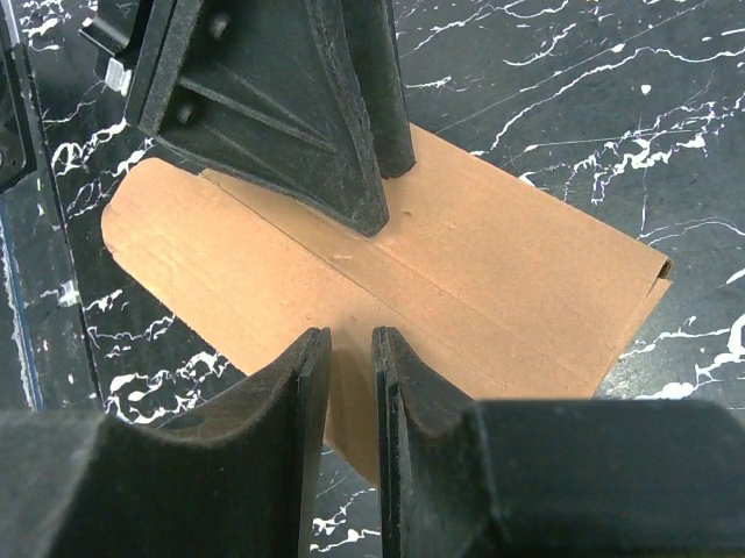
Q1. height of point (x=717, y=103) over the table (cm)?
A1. About 0.0 cm.

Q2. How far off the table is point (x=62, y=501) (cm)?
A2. About 23.7 cm.

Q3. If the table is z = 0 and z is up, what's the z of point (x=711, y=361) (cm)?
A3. About 0.0 cm.

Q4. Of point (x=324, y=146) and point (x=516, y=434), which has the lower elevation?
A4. Point (x=324, y=146).

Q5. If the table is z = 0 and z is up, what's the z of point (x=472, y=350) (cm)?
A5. About 10.3 cm.

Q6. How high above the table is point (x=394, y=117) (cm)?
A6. About 9.5 cm.

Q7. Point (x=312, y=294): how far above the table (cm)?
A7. About 11.3 cm.

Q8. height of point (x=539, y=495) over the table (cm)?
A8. About 22.4 cm.

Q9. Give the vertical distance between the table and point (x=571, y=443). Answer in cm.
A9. About 22.2 cm.

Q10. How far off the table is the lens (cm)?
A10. About 25.8 cm.

